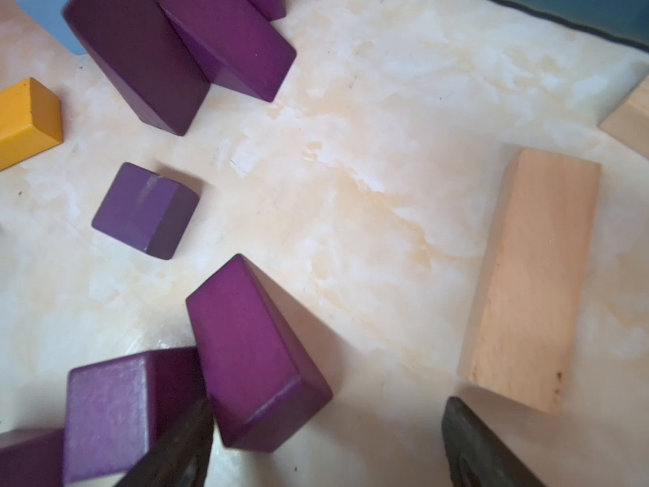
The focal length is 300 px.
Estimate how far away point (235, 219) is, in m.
0.128
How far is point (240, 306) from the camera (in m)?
0.104
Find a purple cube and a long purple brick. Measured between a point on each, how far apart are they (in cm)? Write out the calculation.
Purple cube: pixel (113, 409), depth: about 8.7 cm
Long purple brick: pixel (252, 354), depth: about 9.4 cm
Offset across the image: about 4.1 cm
Depth offset = 9.4 - 8.7 = 0.7 cm
Distance = sqrt(offset across the image^2 + depth offset^2) = sqrt(4.1^2 + 0.7^2) = 4.2 cm
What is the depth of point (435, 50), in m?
0.132
